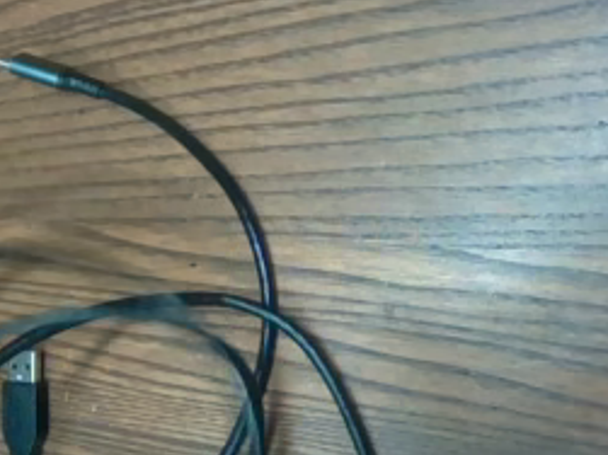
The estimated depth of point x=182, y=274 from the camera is 27.5 cm.
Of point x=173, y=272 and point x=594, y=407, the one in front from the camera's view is point x=594, y=407.
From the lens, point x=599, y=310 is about 22.9 cm away.
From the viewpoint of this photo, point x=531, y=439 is 23.3 cm away.
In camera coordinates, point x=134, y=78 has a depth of 28.6 cm.
